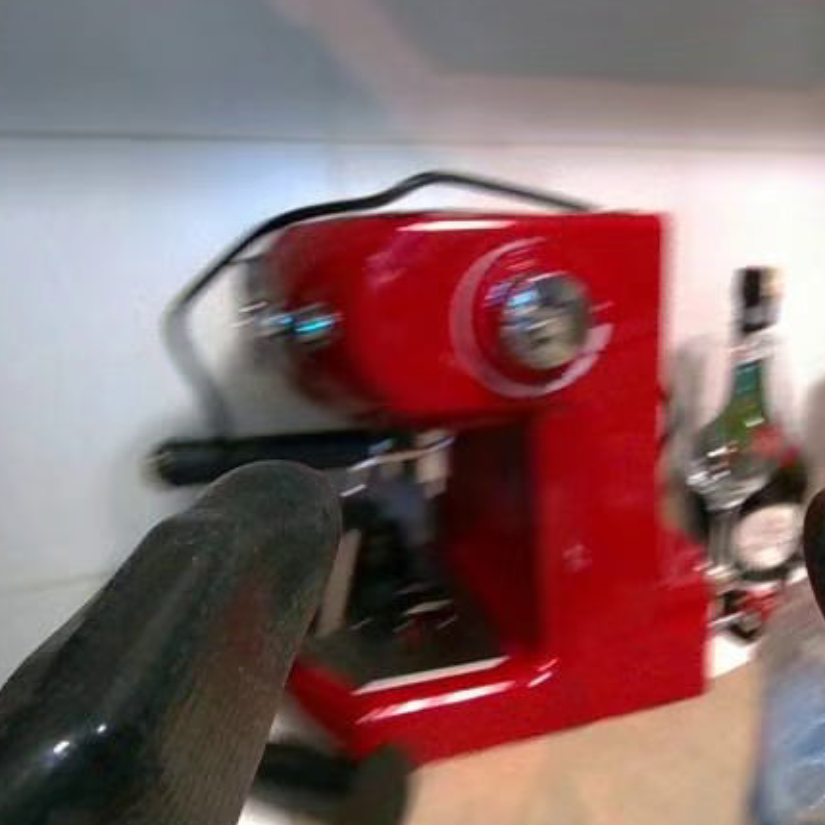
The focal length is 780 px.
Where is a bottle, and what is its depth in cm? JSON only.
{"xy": [766, 531], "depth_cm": 58.1}
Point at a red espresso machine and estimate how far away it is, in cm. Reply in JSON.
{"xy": [502, 331], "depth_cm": 36.0}
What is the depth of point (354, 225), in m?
0.356
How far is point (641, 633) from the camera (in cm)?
44.0
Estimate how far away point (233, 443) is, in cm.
43.1
